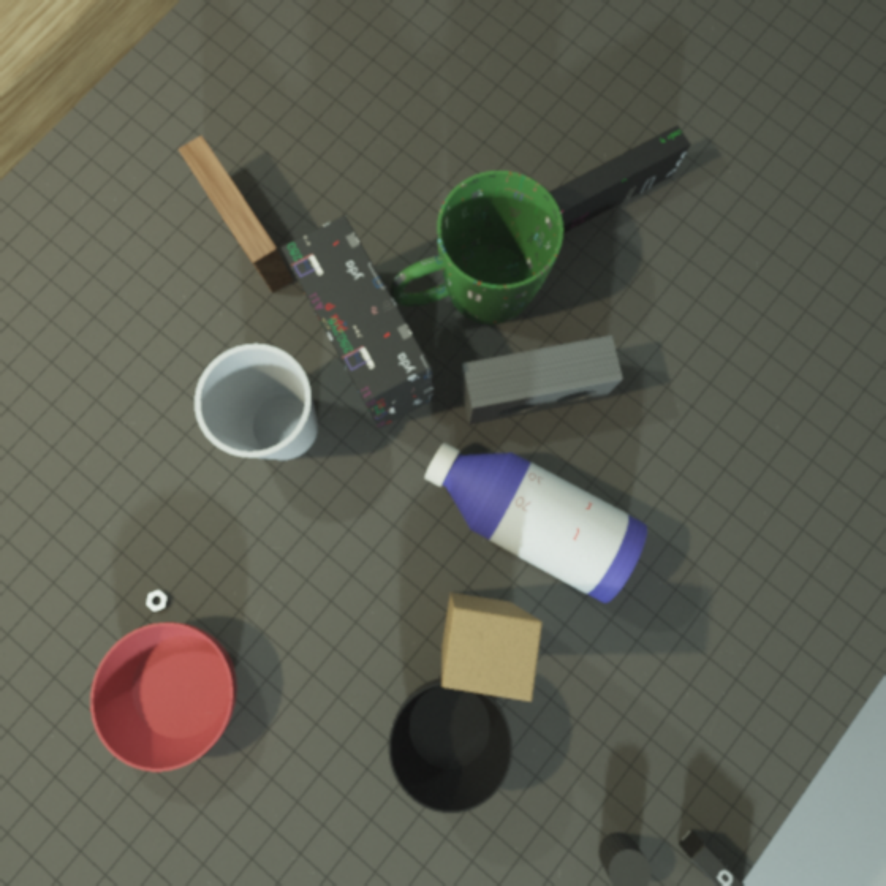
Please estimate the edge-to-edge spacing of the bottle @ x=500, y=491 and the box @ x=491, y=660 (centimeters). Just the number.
3.2

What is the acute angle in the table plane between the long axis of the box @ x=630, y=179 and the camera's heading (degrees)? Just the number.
60

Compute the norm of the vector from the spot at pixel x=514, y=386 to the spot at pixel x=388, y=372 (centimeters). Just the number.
9.5

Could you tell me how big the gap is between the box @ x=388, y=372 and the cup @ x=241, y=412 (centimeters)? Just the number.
2.6

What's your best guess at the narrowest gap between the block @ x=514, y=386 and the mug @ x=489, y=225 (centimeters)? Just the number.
3.7

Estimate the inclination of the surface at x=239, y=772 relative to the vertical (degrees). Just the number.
90

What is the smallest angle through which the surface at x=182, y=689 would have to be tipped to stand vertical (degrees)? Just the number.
90

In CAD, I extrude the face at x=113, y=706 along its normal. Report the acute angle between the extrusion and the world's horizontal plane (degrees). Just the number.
18

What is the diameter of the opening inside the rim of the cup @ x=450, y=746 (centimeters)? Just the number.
7.9

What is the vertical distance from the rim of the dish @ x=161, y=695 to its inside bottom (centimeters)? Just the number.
3.7

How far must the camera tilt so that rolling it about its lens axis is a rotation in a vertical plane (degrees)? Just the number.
81

